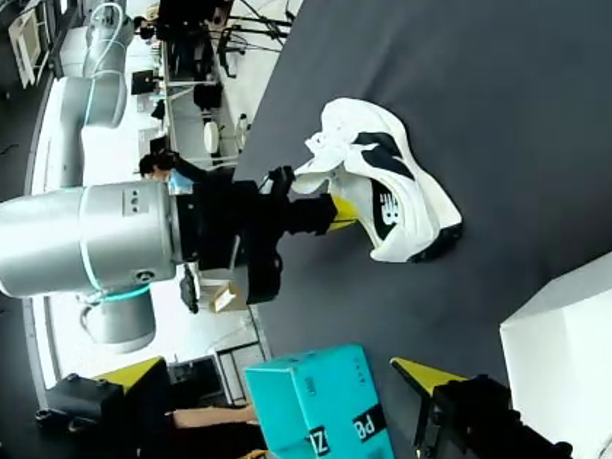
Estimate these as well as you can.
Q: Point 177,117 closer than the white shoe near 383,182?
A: No.
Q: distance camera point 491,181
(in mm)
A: Around 303 mm.
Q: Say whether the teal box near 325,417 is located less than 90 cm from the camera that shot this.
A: Yes.
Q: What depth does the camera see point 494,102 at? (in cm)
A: Around 27.8 cm.
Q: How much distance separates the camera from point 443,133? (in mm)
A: Around 350 mm.
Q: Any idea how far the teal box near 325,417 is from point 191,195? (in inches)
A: Around 17.4 in.
